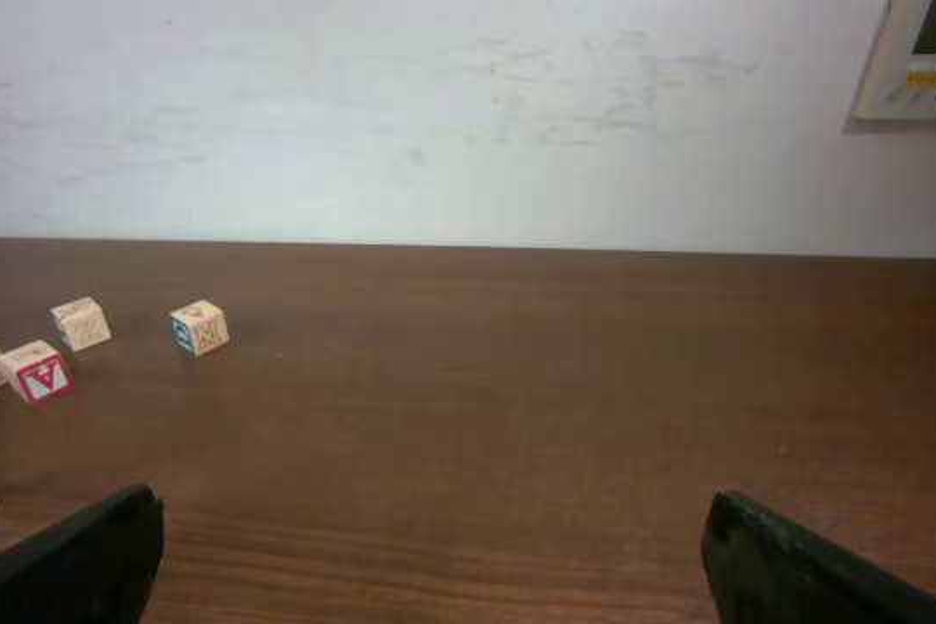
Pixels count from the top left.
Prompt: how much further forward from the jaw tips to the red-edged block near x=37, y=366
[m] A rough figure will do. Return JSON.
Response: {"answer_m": 0.27}

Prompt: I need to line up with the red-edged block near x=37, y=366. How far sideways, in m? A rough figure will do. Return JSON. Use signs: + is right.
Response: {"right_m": -0.28}

